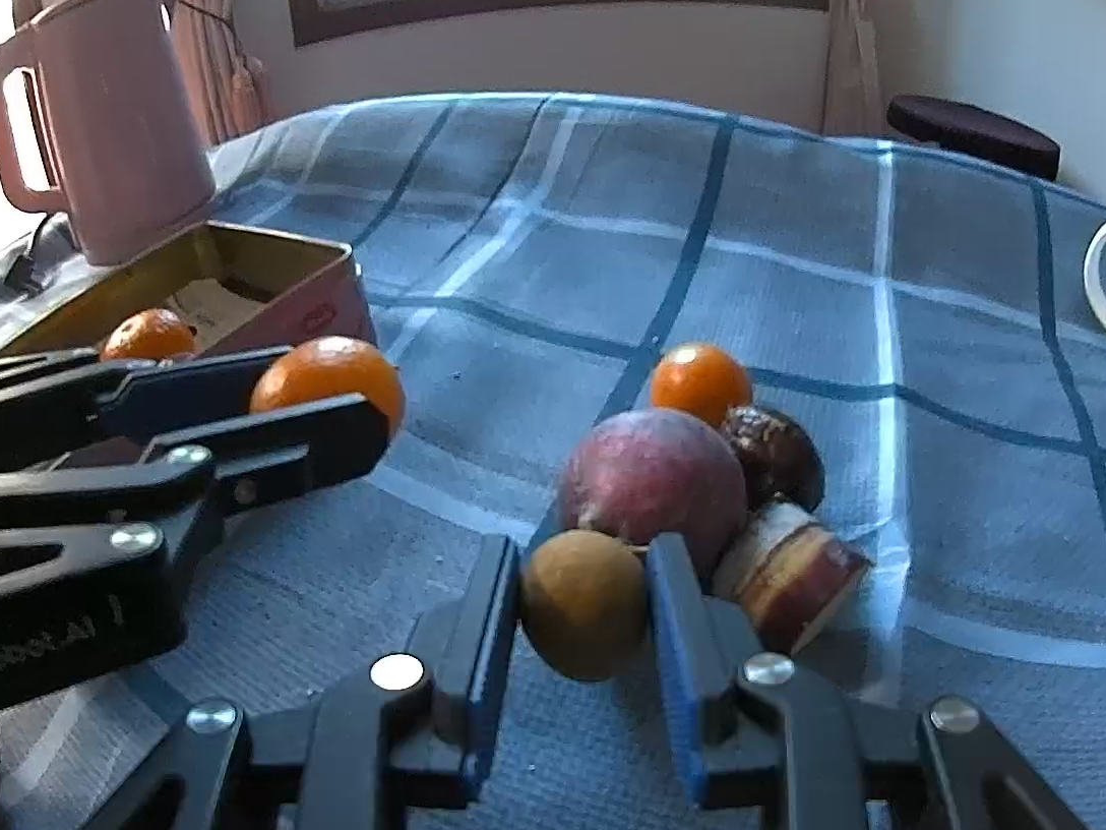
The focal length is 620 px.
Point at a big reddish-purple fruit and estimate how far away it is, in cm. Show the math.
Position in the image: (643, 477)
Edge pixels: (574, 452), (745, 514)
Size in the image = sqrt((745 - 574)^2 + (514 - 452)^2) = 182 px
Physical size: about 4.6 cm
Distance = focal length * physical size / size in the image = 620 * 4.6 / 182 = 15.7 cm
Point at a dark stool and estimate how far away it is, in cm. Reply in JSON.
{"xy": [960, 128], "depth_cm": 151.6}
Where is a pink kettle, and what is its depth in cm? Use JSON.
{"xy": [129, 169], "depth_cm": 37.4}
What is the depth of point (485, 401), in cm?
23.8
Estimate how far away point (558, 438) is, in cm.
22.2
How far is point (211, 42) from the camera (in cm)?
81.4
